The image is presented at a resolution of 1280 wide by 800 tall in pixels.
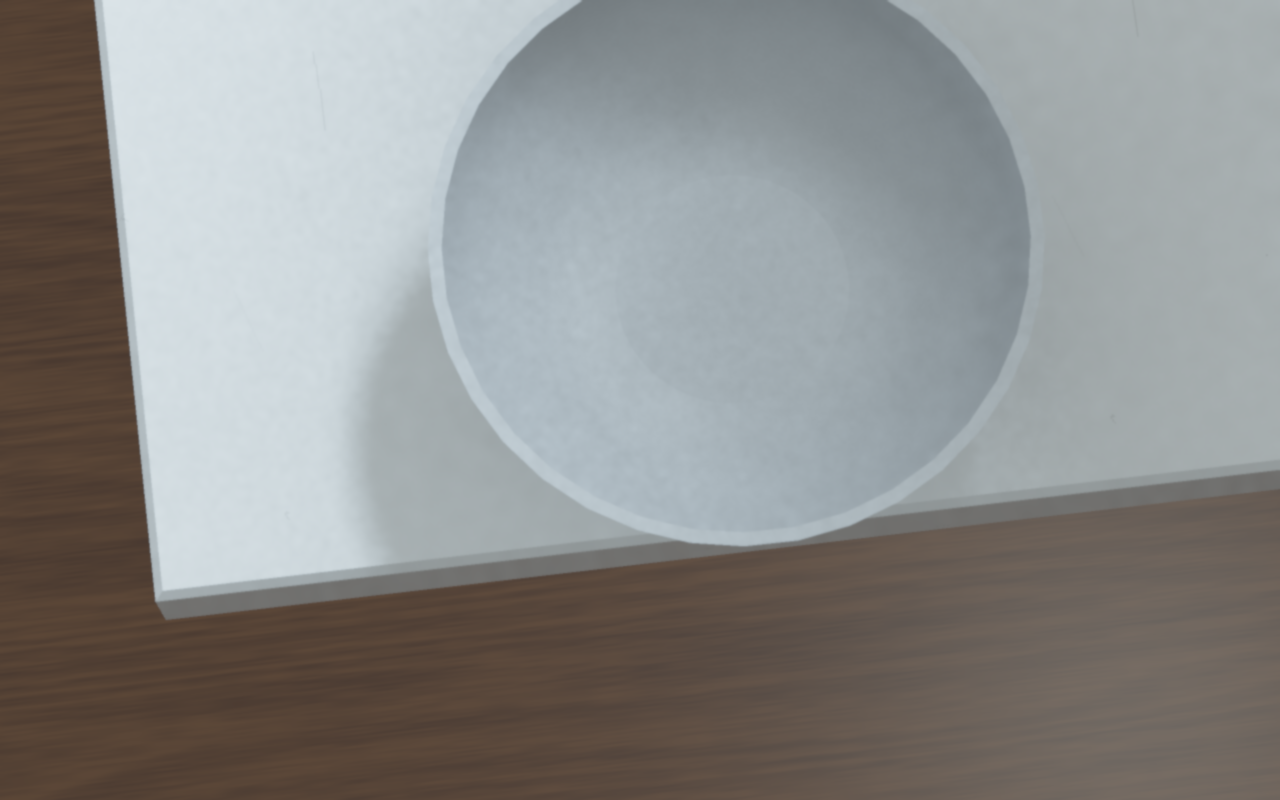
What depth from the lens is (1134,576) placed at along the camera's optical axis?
1789 millimetres

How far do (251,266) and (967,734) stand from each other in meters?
0.667

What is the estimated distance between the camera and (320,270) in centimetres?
115.9

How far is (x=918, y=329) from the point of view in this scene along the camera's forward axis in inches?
45.09

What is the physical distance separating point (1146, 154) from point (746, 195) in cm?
9.3

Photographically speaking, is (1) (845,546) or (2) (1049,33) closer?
(2) (1049,33)

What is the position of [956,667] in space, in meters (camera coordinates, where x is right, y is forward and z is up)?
(0.111, 1.782, -0.094)

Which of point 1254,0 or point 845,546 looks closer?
point 1254,0

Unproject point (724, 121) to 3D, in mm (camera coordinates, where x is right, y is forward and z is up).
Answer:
(19, 1159, 64)

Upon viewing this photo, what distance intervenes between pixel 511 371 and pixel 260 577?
0.247 feet

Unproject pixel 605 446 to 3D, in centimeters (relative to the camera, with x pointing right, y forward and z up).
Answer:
(-0.8, 113.4, -1.0)

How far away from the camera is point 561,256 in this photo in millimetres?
1152

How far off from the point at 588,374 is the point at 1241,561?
68.4cm

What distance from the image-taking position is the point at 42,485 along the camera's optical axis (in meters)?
1.795

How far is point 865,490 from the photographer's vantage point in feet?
3.657

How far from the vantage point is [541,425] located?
112.4 cm

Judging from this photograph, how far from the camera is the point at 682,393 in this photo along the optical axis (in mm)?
1150

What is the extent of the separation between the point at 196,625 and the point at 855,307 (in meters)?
0.671

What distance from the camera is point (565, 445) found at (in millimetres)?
1125
